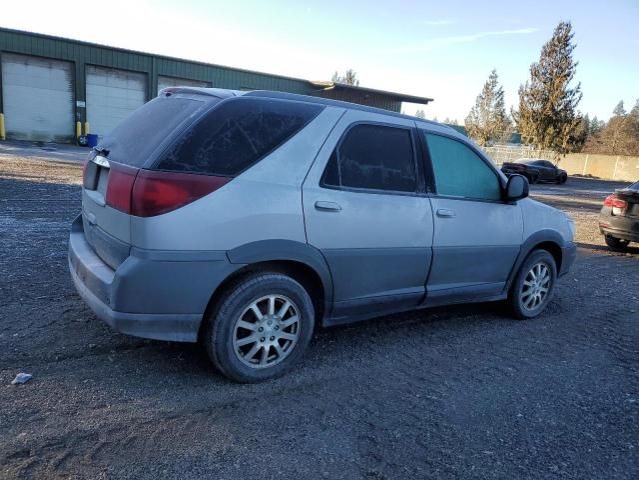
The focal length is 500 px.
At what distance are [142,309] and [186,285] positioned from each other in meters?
0.29

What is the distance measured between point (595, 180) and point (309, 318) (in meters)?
41.1

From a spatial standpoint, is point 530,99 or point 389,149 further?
point 530,99

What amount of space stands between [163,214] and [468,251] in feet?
8.72

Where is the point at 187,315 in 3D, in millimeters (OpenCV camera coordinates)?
(-801, 457, 3020)

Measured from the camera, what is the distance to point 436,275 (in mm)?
4180

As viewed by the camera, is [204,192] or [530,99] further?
[530,99]

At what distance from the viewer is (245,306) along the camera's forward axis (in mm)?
3162

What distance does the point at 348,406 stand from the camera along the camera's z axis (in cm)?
314

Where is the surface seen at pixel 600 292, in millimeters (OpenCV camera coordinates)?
(3595, 670, 6375)

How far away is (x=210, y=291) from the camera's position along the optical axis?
119 inches

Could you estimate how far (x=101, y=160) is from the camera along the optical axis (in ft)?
11.2

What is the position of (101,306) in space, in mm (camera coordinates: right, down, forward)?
(-1334, 406, 3049)

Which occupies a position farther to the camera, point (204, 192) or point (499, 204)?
point (499, 204)

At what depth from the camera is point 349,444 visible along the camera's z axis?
275cm

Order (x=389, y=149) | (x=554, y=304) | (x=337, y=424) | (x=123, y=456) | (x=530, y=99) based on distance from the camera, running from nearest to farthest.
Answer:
(x=123, y=456) < (x=337, y=424) < (x=389, y=149) < (x=554, y=304) < (x=530, y=99)

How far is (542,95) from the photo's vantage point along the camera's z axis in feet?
126

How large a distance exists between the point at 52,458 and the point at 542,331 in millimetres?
4200

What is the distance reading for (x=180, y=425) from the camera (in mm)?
2793

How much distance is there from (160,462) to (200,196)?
1.44m

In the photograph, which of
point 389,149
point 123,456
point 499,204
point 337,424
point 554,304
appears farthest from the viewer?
point 554,304

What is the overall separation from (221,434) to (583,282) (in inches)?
231

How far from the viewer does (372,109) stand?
12.8ft
